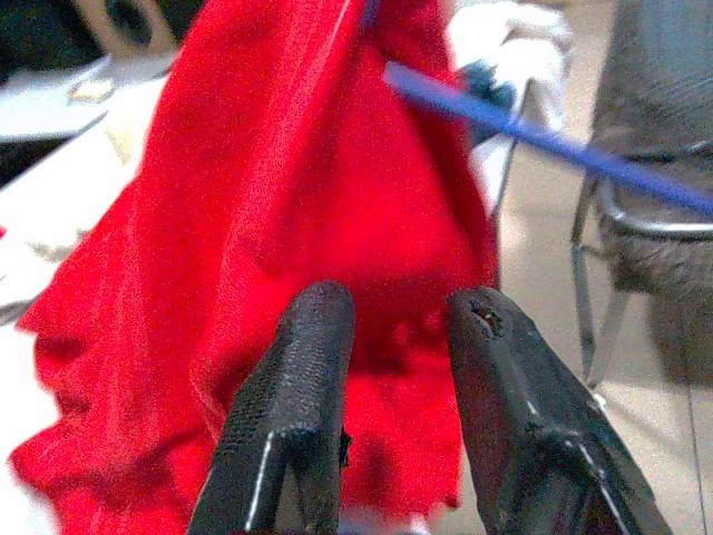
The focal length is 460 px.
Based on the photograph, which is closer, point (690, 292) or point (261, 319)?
point (261, 319)

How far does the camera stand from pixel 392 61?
13.2 cm

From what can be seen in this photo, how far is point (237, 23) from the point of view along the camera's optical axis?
0.128 m

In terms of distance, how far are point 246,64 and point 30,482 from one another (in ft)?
0.773

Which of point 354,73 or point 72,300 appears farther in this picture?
point 72,300

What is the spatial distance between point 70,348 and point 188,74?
17.8 cm

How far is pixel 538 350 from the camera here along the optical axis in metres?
0.071

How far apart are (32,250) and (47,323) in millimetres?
210

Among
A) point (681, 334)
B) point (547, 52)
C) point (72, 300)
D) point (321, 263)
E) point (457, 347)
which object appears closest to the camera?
point (457, 347)

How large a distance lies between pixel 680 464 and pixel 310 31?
1.023 m

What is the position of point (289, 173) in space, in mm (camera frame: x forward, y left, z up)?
(106, 17, 22)

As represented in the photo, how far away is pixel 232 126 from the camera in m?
0.138

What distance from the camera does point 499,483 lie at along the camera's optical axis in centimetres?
6.6

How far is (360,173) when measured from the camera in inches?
5.04

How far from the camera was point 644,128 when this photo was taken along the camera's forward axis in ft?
2.673

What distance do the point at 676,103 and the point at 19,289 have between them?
95.5 centimetres

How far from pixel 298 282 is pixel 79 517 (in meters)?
0.184

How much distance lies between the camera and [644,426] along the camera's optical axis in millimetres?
879

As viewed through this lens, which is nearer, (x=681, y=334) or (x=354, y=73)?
(x=354, y=73)

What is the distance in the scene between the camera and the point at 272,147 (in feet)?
0.358

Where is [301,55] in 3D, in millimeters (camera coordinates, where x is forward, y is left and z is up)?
(113, 15, 54)

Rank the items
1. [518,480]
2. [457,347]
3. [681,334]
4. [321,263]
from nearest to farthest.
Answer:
[518,480]
[457,347]
[321,263]
[681,334]

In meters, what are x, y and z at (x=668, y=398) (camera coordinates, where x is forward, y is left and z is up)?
(0.903, -0.620, -0.263)
